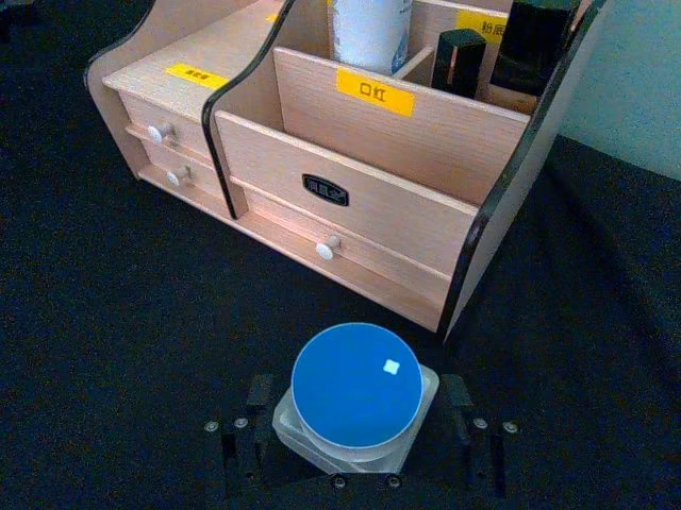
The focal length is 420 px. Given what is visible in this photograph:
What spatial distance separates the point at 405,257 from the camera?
0.743 ft

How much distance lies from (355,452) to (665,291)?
223mm

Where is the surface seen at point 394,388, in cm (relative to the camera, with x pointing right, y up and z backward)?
(2.1, -5.1, -15.8)

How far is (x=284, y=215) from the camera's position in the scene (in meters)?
0.280

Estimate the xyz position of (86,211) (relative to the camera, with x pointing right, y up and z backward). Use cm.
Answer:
(-19.6, 3.4, -32.4)

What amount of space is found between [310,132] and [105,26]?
458mm

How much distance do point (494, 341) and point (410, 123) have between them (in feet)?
0.438

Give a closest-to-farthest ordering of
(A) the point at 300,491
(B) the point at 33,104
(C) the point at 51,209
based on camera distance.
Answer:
(A) the point at 300,491
(C) the point at 51,209
(B) the point at 33,104

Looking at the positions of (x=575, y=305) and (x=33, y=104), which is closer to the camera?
(x=575, y=305)

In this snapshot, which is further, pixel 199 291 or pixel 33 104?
pixel 33 104

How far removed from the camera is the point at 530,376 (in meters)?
0.225

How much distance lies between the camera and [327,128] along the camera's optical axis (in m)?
0.276

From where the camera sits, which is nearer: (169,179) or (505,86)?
(505,86)

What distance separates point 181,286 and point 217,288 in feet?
0.081

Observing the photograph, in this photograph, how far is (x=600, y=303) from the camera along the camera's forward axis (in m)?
0.251

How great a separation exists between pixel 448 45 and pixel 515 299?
0.497ft

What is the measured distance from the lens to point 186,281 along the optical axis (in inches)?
10.93

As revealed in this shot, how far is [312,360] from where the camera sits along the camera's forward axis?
16.6cm

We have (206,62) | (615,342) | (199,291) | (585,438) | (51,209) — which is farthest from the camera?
(51,209)

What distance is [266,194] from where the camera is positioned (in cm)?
26.4

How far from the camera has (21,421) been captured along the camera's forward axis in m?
0.222

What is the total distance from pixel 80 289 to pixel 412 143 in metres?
0.234

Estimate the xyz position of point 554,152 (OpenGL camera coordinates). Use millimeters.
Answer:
(176, 83, -338)
